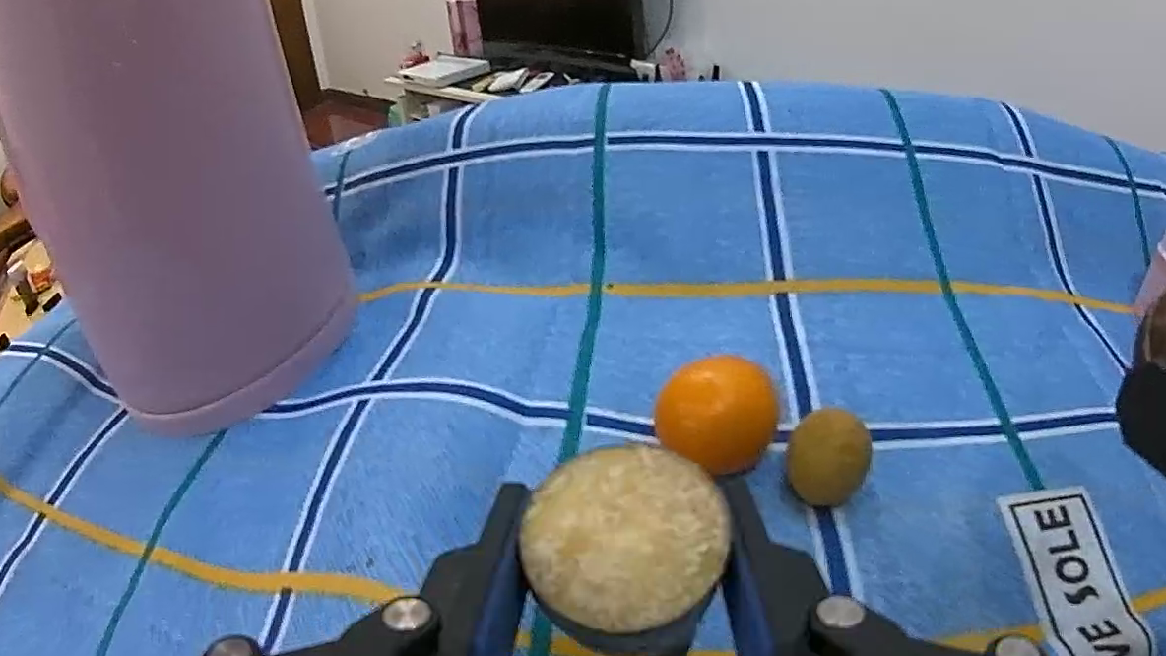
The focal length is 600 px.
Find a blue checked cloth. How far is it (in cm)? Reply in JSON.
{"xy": [444, 425], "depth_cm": 19.1}
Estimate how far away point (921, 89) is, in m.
1.180
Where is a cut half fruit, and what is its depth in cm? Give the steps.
Pixel: (623, 540)
Edge pixels: (520, 539), (730, 539)
Apparent size = 730 − 520 = 210 px
Real size ≈ 3.6 cm
Depth = focal length × real size / apparent size = 600 × 3.6 / 210 = 10.3 cm
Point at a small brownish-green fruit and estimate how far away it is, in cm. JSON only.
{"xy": [828, 456], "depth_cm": 16.3}
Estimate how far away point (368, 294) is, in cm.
28.0
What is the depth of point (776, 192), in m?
0.270
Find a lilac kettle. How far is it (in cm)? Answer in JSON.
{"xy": [159, 149], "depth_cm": 15.4}
